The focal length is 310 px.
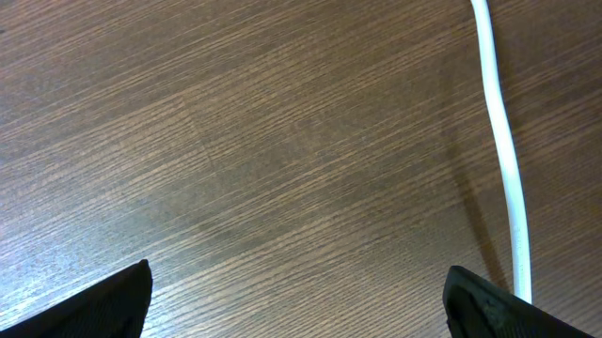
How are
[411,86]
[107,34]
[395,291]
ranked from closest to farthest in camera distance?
[395,291]
[411,86]
[107,34]

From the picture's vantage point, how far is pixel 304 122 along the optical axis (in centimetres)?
19.9

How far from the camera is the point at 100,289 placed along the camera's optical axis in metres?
0.073

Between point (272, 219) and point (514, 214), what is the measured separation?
5.59 inches

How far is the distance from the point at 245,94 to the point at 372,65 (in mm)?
86

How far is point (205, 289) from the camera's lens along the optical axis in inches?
7.21

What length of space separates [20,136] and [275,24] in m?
0.193

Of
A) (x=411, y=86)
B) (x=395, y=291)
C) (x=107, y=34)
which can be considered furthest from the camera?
(x=107, y=34)

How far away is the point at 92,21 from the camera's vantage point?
0.222 meters

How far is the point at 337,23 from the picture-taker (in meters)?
0.208

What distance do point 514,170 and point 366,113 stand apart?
9.4 centimetres

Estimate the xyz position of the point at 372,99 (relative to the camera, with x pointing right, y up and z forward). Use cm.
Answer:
(4.8, 4.5, 19.8)

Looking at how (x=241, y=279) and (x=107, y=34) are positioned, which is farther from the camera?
(x=107, y=34)

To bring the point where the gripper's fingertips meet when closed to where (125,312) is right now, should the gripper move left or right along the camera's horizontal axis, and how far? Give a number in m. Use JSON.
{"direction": "left", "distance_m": 0.046}

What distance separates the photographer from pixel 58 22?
0.224 m

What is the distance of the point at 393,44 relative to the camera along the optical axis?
203 mm

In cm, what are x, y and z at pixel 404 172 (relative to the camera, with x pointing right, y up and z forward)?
(6.6, -0.3, 18.9)

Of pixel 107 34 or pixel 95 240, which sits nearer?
pixel 95 240

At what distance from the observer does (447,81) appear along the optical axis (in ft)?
0.648

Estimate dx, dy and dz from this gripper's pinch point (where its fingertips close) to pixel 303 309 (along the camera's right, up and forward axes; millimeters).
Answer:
(3, -48, 83)

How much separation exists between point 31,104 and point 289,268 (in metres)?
0.213

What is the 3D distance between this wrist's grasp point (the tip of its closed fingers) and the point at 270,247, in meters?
0.093

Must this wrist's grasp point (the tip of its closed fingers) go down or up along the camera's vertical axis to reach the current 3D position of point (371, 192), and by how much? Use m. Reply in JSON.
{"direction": "up", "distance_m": 0.020}

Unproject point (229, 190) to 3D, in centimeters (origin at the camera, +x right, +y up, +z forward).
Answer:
(-4.3, -1.4, 19.4)

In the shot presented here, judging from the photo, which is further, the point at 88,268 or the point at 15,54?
the point at 15,54

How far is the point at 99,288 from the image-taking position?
2.89 inches

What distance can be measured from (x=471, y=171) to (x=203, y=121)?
173mm
